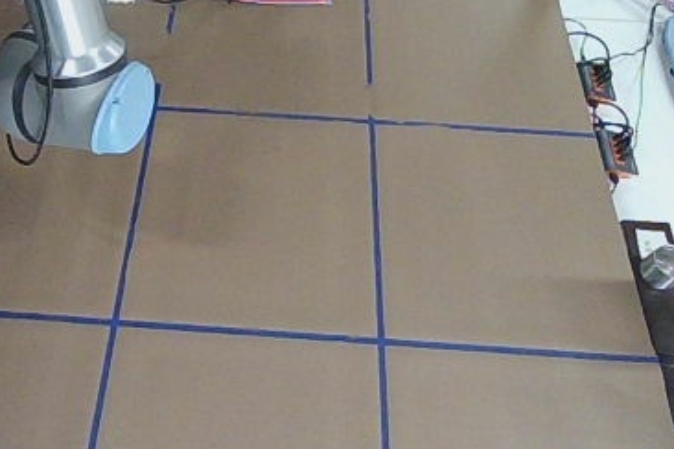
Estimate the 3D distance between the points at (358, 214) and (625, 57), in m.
0.774
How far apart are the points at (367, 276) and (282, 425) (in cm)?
26.0
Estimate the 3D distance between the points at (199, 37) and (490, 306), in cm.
72.3
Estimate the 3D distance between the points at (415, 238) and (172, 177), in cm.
41.8
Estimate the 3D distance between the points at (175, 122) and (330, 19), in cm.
40.2
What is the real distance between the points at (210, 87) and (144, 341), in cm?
48.8
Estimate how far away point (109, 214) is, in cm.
112.9
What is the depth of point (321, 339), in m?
1.008
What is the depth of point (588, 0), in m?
1.566
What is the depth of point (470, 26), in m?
1.377
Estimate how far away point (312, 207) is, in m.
1.138
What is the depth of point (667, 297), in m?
1.085
